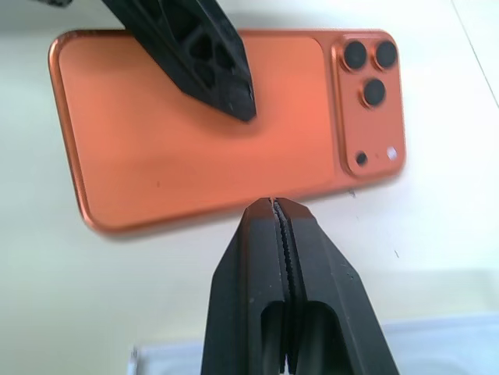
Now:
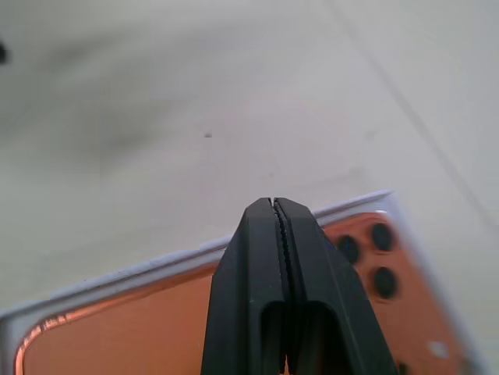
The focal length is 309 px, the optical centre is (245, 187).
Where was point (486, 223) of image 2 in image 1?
out of view
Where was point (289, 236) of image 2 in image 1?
on the gripper
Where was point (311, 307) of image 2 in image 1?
on the gripper
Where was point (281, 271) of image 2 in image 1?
on the gripper
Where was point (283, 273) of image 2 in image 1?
on the gripper
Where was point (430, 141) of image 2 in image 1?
out of view
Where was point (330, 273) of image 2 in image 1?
on the gripper
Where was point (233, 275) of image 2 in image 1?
on the gripper
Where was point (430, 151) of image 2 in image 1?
out of view
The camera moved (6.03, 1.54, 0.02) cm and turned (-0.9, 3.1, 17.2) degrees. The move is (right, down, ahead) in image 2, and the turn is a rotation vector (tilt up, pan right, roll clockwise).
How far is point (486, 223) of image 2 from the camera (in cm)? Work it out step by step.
In image 1: out of view, so can't triangulate
Depth ~ 19.6 cm
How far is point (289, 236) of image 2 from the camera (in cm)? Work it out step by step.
In image 1: it moves with the camera, so can't triangulate
Depth ~ 7.2 cm
